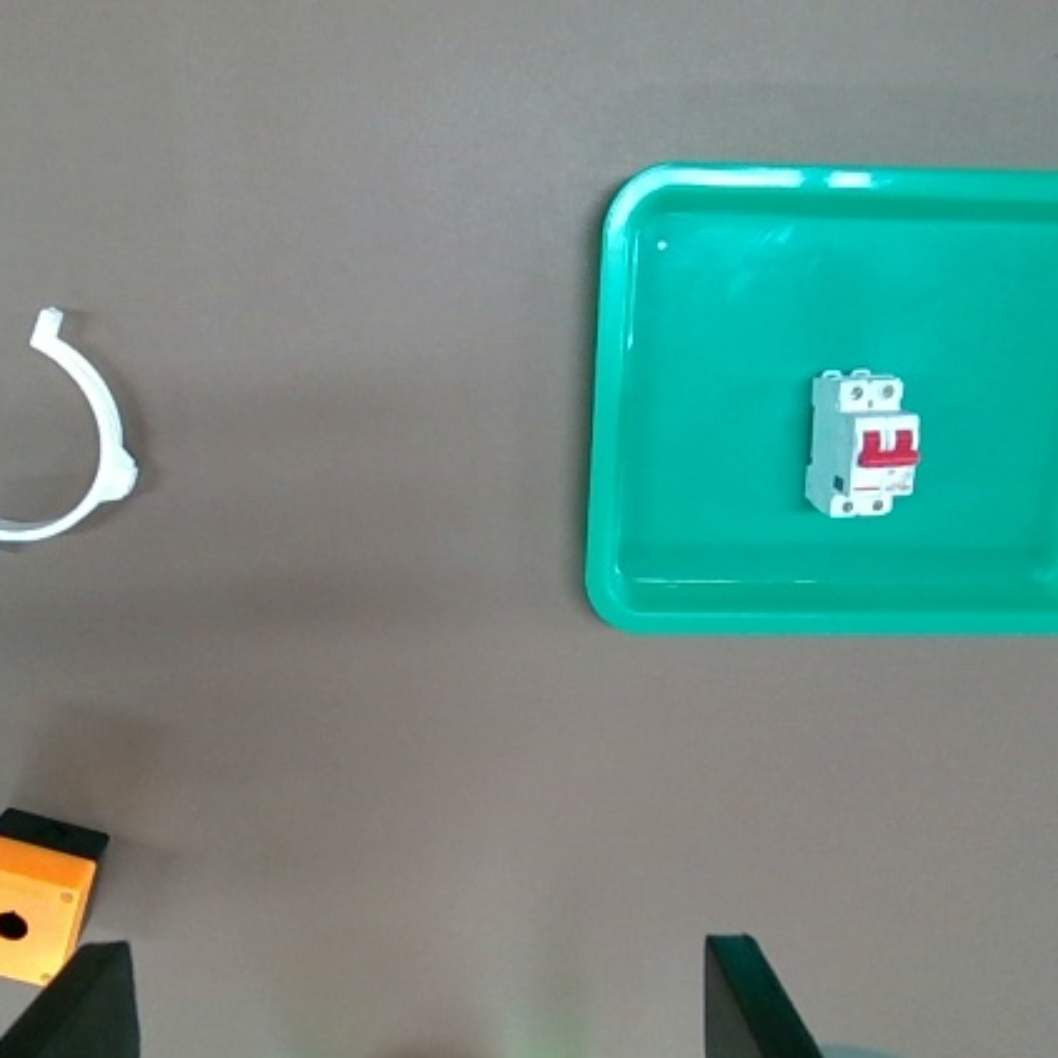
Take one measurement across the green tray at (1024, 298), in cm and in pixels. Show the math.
Real span ≈ 26.2 cm
Edges: (889, 631), (902, 168)
Apparent span = √((902 - 889)² + (631 - 168)²) = 463 px
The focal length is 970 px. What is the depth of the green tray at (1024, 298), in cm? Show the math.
Depth = focal length · real span / apparent span = 970 · 26.2 / 463 = 54.9 cm
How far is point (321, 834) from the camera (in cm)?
65.6
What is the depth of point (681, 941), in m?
0.694
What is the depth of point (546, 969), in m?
0.698
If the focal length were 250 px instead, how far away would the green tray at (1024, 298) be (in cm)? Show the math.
Depth = focal length · real span / apparent span = 250 · 26.2 / 463 = 14.1 cm
